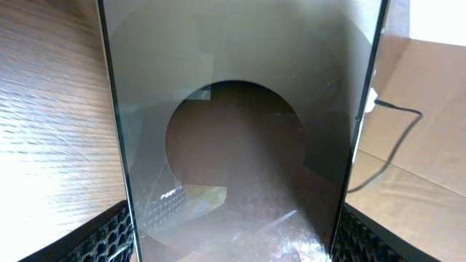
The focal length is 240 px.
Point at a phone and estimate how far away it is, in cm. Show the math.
Location: (240, 73)
Opposite edges: (117, 130), (359, 130)
Apparent span = 359 - 117 = 242 px
Physical span ≈ 8.1 cm
Depth = focal length · physical span / apparent span = 240 · 8.1 / 242 = 8.0 cm
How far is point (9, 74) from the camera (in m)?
0.113
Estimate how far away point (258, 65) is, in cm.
7.4
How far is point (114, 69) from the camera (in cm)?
7.3
